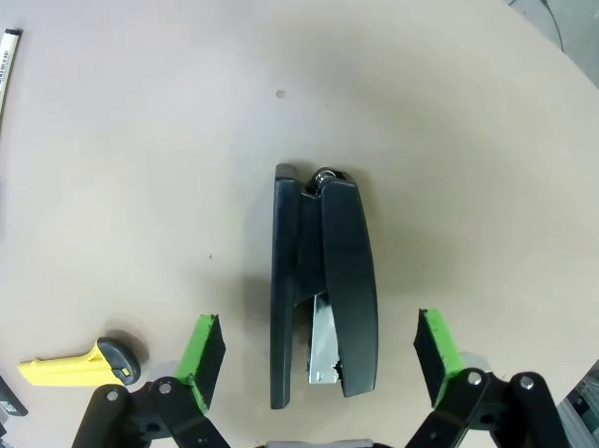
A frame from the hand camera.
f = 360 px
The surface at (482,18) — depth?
13.2cm.
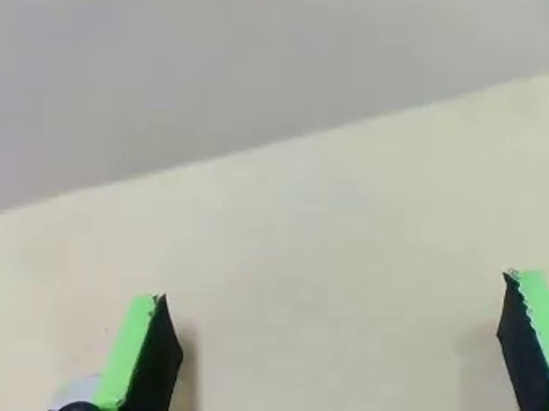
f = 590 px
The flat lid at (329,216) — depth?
17.3cm.
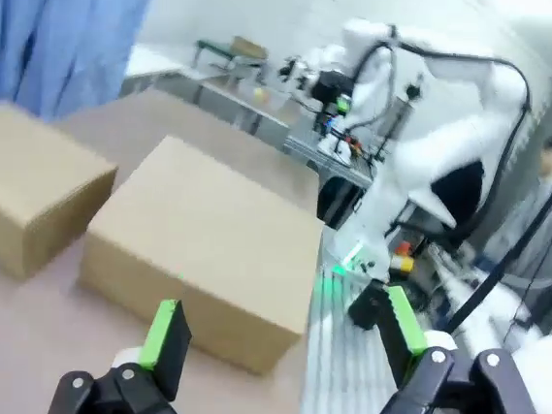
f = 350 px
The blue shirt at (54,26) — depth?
49.9cm.
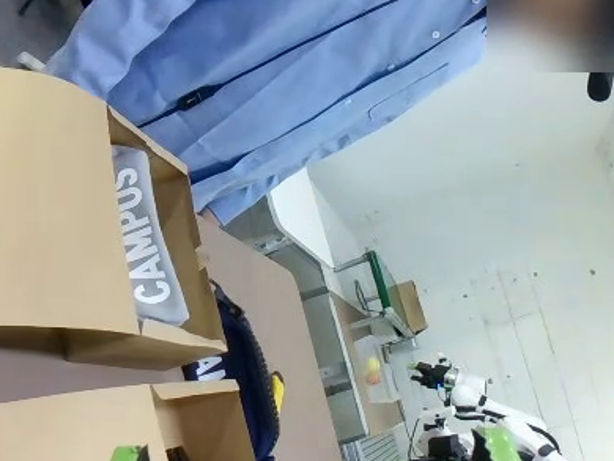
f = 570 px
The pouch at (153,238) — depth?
53.9cm.
